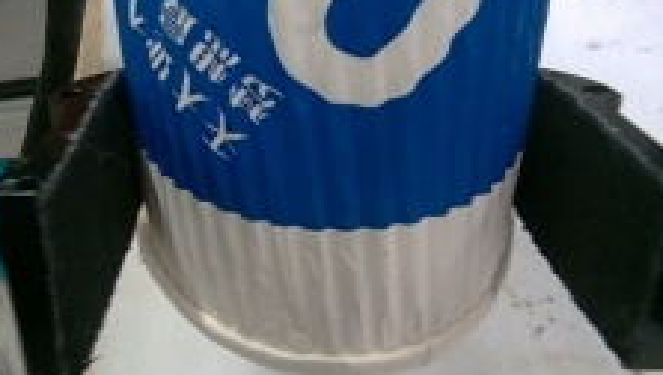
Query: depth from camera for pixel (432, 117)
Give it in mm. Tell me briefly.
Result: Pixel (432, 117) sits 87 millimetres from the camera.
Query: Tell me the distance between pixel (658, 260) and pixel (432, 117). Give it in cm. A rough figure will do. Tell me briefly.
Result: The Euclidean distance from pixel (658, 260) to pixel (432, 117) measures 3 centimetres.
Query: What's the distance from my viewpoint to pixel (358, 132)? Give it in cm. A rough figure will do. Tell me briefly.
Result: Pixel (358, 132) appears at a camera distance of 9 centimetres.
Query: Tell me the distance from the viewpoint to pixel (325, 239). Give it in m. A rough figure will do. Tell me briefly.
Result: Pixel (325, 239) has a depth from the camera of 0.09 metres.
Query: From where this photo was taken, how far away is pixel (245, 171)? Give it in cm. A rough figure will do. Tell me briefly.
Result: Along the camera's viewing axis, pixel (245, 171) is 9 centimetres out.
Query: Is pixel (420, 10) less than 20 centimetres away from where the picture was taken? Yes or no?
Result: yes
